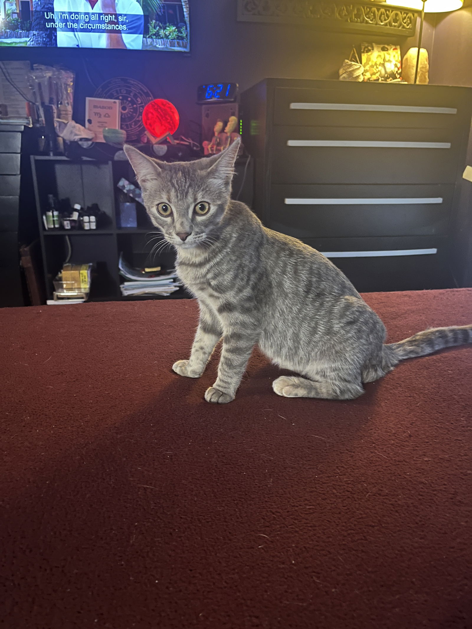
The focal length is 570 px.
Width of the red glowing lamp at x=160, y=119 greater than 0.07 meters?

Yes.

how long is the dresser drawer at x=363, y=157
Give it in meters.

Approximately 0.65 meters.

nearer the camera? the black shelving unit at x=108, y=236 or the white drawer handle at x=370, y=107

The white drawer handle.

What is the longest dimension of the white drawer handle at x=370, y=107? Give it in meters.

Approximately 0.56 meters.

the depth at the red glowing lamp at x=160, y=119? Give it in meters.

Approximately 2.13 meters.

